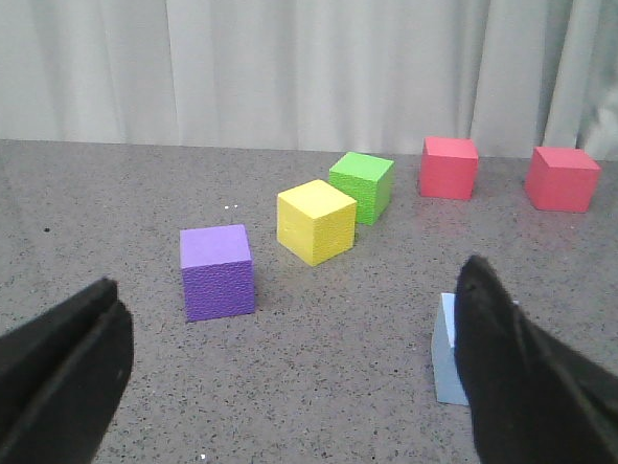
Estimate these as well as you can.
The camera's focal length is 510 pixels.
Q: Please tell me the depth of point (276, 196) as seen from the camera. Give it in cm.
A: I'd say 66.3 cm.
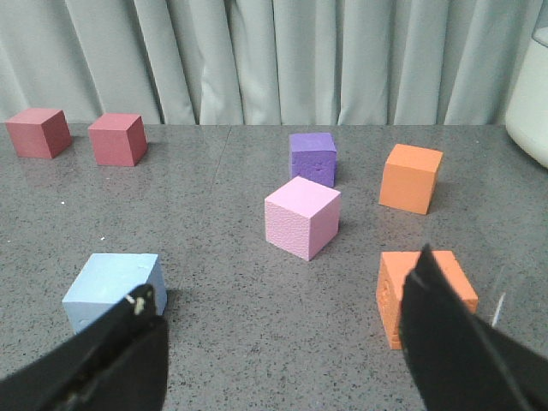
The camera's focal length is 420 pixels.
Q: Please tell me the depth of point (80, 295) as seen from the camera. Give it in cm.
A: I'd say 34.3 cm.
